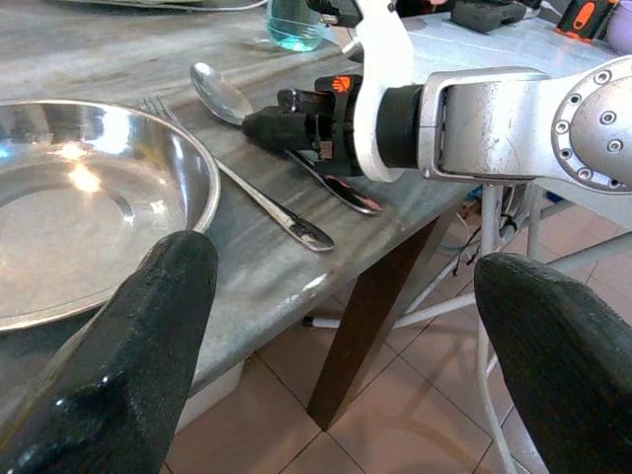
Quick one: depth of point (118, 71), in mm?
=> 329 millimeters
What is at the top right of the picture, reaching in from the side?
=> It is a white and silver robot arm with a black gripper.
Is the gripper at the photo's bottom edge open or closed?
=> The gripper is open.
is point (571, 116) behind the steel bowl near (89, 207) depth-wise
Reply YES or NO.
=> NO
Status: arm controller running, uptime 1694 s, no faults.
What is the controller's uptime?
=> The controller's uptime is 1694 s.
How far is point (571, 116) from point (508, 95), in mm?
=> 28 millimeters
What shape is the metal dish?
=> The metal dish is round.
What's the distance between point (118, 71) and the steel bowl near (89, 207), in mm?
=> 173 millimeters
